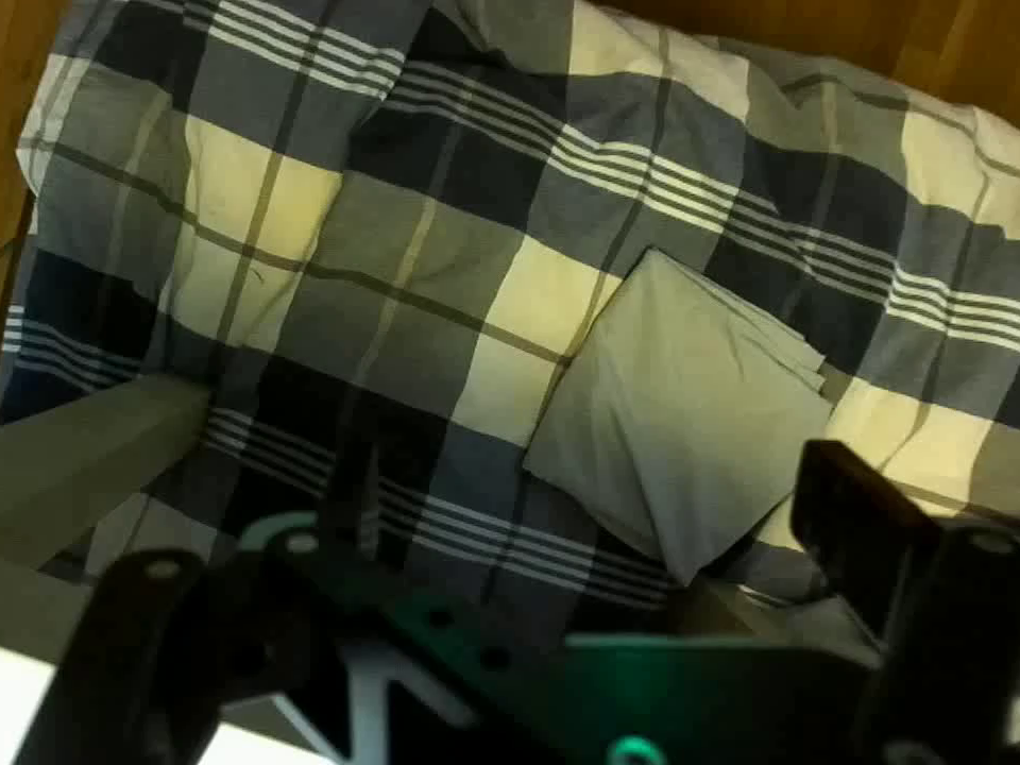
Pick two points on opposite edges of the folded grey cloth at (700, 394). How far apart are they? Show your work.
Real span ≈ 19.7 cm
Endpoints: (608, 529), (758, 311)
Span in pixels = √((758 − 608)² + (529 − 311)²) = 265 px
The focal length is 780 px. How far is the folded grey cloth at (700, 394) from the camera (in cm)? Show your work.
Distance = focal length × real span / span in pixels = 780 × 19.7 / 265 = 58.0 cm
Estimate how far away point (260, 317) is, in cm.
57.7
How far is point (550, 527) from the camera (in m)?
0.594
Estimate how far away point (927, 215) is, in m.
0.599
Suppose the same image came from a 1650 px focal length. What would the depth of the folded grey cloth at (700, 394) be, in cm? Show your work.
Distance = focal length × real span / span in pixels = 1650 × 19.7 / 265 = 122.7 cm
